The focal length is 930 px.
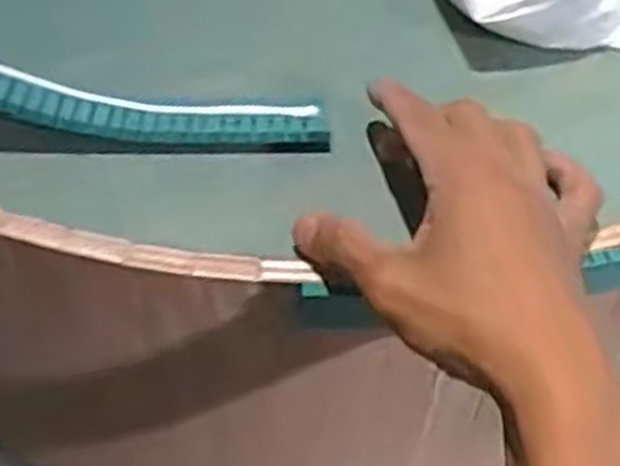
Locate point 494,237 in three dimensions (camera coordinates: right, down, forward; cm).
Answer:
(6.8, 0.1, 34.5)

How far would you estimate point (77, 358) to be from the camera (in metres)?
0.51

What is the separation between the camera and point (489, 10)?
45.0 cm

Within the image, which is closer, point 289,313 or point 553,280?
point 553,280

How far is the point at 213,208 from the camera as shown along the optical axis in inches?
18.34

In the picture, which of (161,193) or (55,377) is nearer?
(161,193)

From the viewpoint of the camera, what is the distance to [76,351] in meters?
0.50

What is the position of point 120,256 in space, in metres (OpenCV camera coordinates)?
(-0.084, 0.010, 0.416)

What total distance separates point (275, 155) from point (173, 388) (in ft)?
0.47

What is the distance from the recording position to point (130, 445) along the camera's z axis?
60.0 centimetres

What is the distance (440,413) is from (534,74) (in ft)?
0.65

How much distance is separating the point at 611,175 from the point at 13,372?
0.35 meters

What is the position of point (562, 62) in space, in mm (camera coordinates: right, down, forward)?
(134, -90, 484)

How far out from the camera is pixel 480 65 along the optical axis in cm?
49.4

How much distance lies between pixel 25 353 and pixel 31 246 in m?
0.12

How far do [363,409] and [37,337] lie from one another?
0.601 feet

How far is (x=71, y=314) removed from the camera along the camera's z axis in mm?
465

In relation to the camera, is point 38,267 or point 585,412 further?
point 38,267

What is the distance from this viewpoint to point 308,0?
72.9 cm

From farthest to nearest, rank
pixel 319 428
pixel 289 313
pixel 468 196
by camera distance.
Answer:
1. pixel 319 428
2. pixel 289 313
3. pixel 468 196

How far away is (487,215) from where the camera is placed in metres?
0.35

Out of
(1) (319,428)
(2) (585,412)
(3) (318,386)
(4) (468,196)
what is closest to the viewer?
(2) (585,412)

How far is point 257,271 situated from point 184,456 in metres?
0.23
